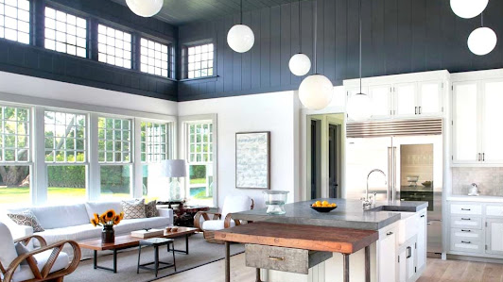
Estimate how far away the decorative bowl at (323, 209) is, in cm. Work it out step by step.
Edge pixels: (311, 207), (336, 208)
Actual size ≈ 22.9 cm
Size in pixels = √((336 - 311)² + (208 - 207)²) = 25 px
Focal length ≈ 450 px
Distance = focal length · actual size / size in pixels = 450 · 22.9 / 25 = 412.2 cm
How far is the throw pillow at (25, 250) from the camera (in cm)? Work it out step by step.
Edge pixels: (20, 241), (28, 264)
Actual size ≈ 24.0 cm
Size in pixels = √((28 - 20)² + (264 - 241)²) = 24 px
Distance = focal length · actual size / size in pixels = 450 · 24.0 / 24 = 450.0 cm
